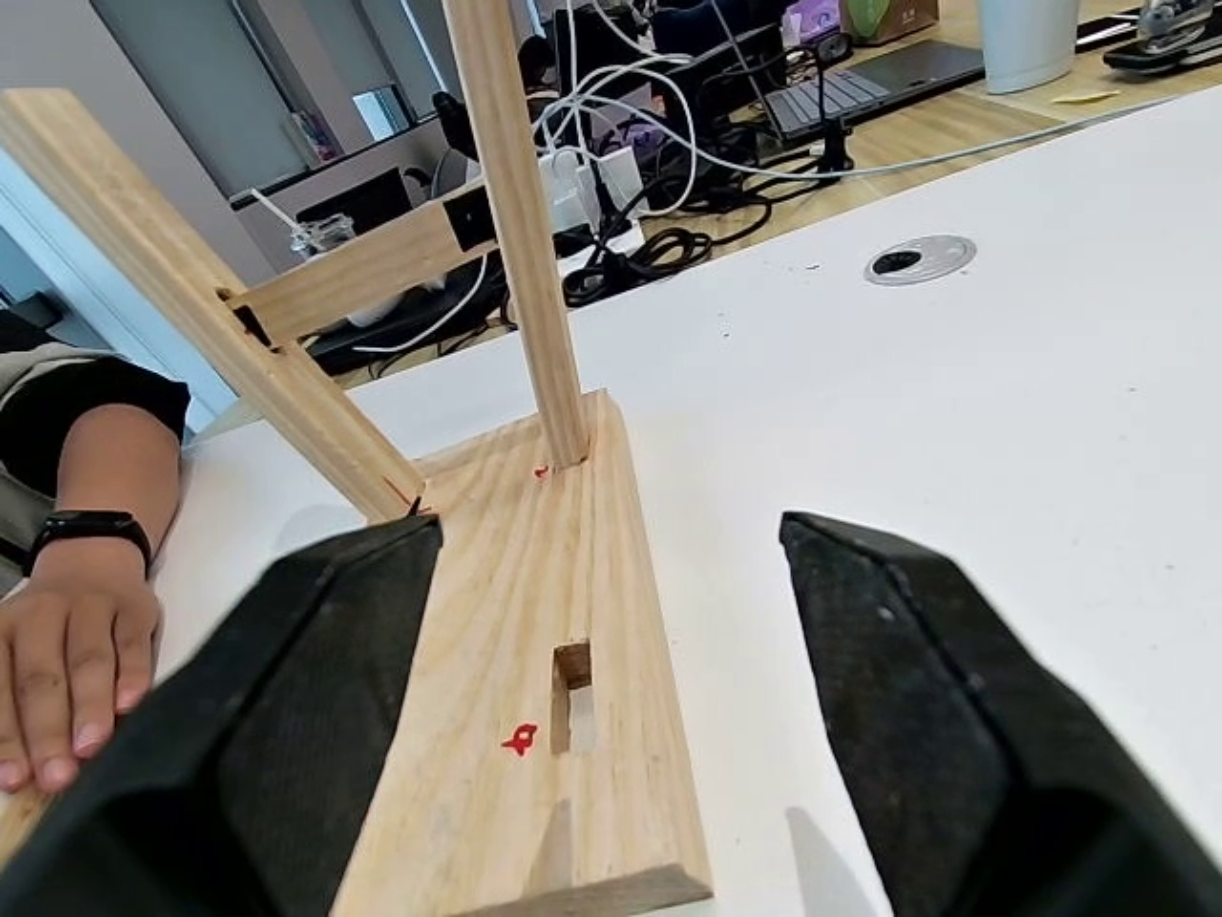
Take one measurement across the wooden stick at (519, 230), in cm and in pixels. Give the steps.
Real size ≈ 1.9 cm
Opposite edges: (498, 235), (549, 225)
Size in the image = √((549 − 498)² + (235 − 225)²) = 52 px
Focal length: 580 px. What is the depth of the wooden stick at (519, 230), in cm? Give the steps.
Distance = focal length × real size ÷ size in the image = 580 × 1.9 ÷ 52 = 21.2 cm
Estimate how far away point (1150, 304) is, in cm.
23.9
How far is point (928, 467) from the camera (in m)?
0.218
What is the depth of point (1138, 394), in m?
0.207
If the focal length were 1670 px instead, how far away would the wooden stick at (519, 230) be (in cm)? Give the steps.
Distance = focal length × real size ÷ size in the image = 1670 × 1.9 ÷ 52 = 61.0 cm
